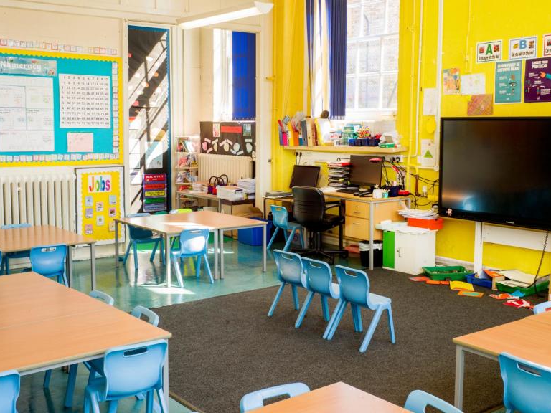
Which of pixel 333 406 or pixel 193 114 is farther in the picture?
pixel 193 114

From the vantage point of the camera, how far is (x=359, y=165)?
8.97 meters

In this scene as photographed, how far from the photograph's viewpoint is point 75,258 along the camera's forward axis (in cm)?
871

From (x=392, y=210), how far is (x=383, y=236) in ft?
1.25

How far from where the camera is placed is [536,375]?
315 cm

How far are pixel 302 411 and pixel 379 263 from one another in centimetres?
590

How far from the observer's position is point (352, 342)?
219 inches

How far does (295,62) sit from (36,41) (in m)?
3.72

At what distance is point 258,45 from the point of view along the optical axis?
997cm

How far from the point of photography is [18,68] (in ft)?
25.9

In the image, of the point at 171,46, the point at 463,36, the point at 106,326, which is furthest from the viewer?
the point at 171,46

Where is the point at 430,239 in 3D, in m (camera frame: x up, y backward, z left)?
(-0.40, -8.03, -1.84)

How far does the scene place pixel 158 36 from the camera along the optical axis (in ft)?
37.2

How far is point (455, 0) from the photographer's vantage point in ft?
25.4

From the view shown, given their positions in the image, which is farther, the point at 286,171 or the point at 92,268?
the point at 286,171

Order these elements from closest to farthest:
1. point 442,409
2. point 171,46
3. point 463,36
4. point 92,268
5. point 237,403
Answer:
point 442,409 → point 237,403 → point 92,268 → point 463,36 → point 171,46

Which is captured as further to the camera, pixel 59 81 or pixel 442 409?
pixel 59 81

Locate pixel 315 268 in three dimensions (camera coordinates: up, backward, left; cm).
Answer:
(-53, -572, -34)

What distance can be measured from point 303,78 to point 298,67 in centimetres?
19

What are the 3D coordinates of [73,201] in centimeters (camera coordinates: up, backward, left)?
(7, -845, 256)

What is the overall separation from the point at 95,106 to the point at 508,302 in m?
5.45

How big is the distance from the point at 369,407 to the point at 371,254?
5.57 meters

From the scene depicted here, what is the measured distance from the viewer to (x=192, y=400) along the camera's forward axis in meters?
4.37
